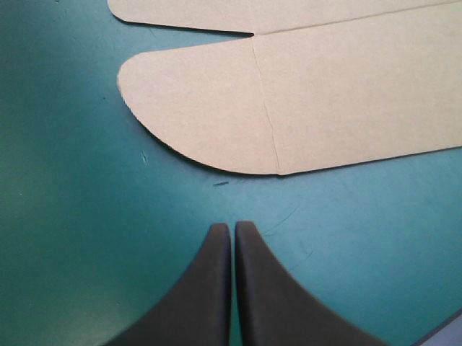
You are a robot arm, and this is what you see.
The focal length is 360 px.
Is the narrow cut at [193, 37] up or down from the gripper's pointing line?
Up.

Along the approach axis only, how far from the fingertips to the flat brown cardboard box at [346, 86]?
5.3 inches.

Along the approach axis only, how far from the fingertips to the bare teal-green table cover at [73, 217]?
3.6 inches.

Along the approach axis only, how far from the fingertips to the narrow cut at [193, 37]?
6.5 inches.

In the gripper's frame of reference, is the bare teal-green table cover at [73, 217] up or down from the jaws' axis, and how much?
Down by 1.6 inches.

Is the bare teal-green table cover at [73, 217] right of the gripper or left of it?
Left.

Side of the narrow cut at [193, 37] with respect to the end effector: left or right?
Left.

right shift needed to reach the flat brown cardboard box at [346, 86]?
Yep.

